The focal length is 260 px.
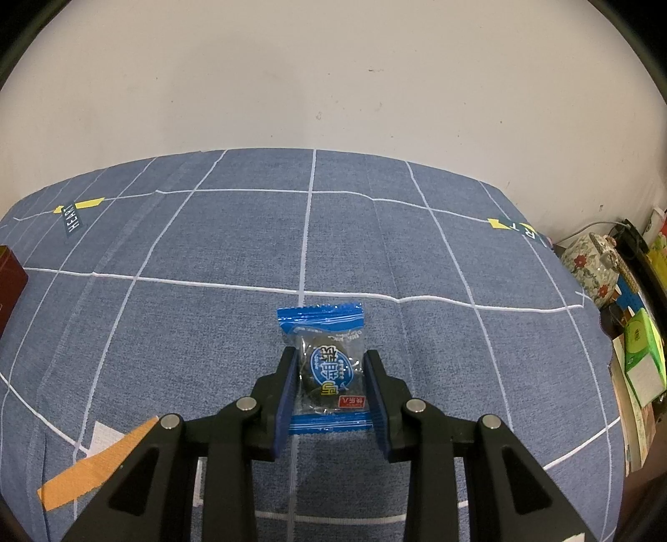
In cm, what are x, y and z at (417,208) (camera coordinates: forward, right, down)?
(24.0, 9.0, -8.1)

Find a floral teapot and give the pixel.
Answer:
[592, 262]

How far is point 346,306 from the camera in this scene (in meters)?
0.126

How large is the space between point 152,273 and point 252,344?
9.8 centimetres

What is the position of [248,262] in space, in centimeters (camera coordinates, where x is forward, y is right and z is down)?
(16.9, -5.5, -1.7)

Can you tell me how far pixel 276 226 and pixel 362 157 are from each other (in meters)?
0.188

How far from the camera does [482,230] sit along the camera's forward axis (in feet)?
0.764

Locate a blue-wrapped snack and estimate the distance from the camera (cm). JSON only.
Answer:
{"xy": [323, 362], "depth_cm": 10.5}

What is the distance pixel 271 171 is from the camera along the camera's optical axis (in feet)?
0.859

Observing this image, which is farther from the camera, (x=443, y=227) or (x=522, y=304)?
(x=443, y=227)

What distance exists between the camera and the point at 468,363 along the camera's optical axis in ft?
0.436

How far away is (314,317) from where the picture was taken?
4.72 inches

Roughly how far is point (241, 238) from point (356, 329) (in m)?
0.118

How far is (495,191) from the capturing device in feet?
1.020

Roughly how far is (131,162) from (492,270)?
0.519 m

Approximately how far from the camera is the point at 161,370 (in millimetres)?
112

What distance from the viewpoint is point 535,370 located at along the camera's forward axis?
130mm

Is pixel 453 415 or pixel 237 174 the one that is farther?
pixel 237 174

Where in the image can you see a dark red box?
(10, 283)

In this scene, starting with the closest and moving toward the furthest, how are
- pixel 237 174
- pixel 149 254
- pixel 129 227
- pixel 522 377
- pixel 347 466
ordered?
pixel 347 466 < pixel 522 377 < pixel 149 254 < pixel 129 227 < pixel 237 174
